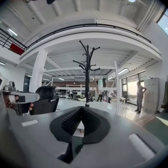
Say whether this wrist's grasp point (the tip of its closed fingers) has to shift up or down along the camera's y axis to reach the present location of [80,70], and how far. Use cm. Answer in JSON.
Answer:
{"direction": "up", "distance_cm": 36.7}

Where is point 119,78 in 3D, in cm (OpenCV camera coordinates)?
(330.8, -51.5, 403.2)

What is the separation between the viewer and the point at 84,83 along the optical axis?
4.59m

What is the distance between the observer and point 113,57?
6.373 ft

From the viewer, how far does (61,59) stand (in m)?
2.19

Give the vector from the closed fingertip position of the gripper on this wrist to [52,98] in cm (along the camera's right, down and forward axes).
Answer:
(-33.7, 11.2, 37.1)

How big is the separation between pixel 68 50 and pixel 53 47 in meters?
0.63

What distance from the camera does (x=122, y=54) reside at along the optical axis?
5.363ft

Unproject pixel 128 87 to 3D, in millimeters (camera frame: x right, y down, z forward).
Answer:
(4032, 338, 3594)

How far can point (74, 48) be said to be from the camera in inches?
60.95

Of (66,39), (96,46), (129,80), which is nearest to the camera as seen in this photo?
(66,39)

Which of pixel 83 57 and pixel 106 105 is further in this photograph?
pixel 83 57

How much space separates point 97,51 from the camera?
1690mm

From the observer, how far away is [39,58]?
3.453ft

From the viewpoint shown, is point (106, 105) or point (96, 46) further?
point (96, 46)

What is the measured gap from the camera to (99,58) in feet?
7.04

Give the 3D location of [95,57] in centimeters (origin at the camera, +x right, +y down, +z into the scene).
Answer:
(52.8, -122.4, 210.4)

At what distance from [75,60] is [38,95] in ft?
7.74

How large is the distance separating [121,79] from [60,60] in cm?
522.4

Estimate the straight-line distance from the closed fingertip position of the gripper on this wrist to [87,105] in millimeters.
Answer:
447

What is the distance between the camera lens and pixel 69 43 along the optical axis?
1.09 metres

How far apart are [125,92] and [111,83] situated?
164.6cm

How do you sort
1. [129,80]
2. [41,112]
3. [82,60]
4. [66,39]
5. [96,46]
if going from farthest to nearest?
[129,80], [82,60], [96,46], [66,39], [41,112]

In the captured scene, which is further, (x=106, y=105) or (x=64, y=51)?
(x=64, y=51)

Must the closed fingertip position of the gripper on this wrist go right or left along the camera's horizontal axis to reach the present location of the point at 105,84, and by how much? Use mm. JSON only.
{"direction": "right", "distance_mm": 425}

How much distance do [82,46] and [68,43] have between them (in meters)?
0.58

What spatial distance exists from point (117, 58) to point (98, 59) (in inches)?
35.91
